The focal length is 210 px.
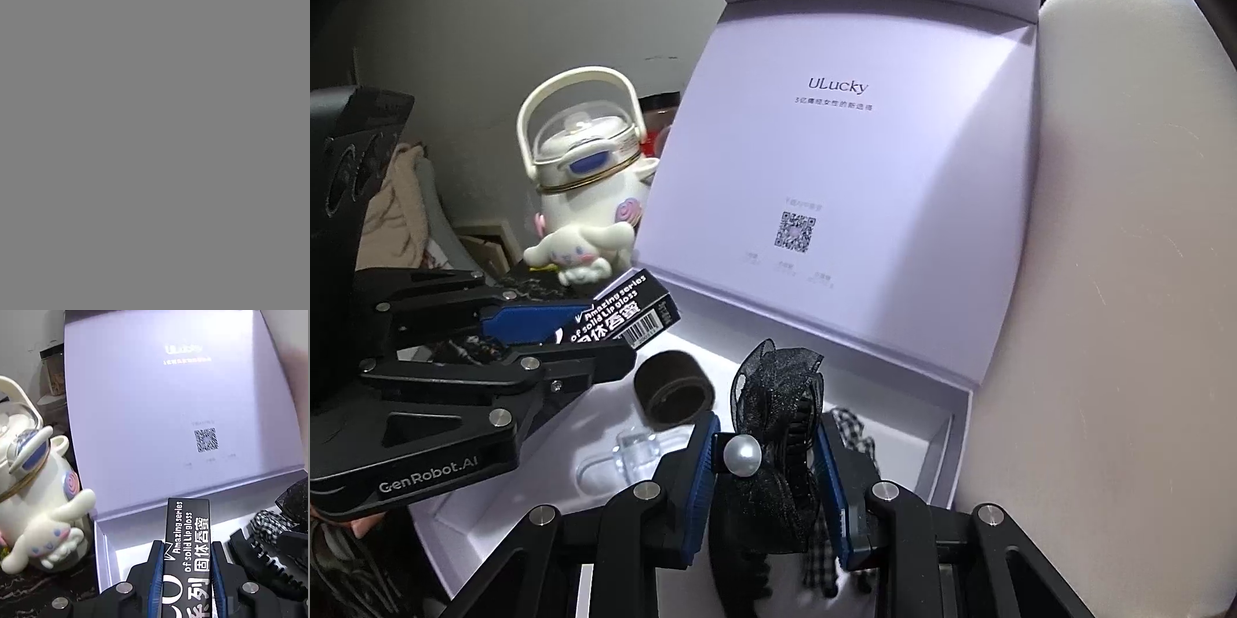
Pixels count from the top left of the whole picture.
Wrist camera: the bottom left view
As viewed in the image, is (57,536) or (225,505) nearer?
(57,536)

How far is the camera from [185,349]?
180mm

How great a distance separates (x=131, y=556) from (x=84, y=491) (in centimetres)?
9.0

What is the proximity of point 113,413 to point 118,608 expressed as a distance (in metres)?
0.147

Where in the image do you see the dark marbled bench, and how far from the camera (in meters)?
(22, 601), 0.169 meters

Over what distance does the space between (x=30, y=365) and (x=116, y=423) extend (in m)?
0.259

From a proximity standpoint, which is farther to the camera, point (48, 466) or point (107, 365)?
point (107, 365)

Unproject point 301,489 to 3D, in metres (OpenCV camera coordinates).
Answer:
(0.095, 0.014, 0.113)

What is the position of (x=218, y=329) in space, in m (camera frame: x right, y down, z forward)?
(0.060, -0.143, 0.183)

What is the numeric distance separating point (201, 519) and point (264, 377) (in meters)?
0.164

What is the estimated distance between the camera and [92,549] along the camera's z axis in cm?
21.4

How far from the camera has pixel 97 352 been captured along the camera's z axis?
17.6cm

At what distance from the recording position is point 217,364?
0.182 m

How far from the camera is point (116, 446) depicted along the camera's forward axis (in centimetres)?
17.5

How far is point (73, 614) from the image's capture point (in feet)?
0.202

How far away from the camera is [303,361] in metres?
0.160

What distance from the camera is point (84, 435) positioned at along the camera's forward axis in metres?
0.174

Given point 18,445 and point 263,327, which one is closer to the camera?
point 18,445
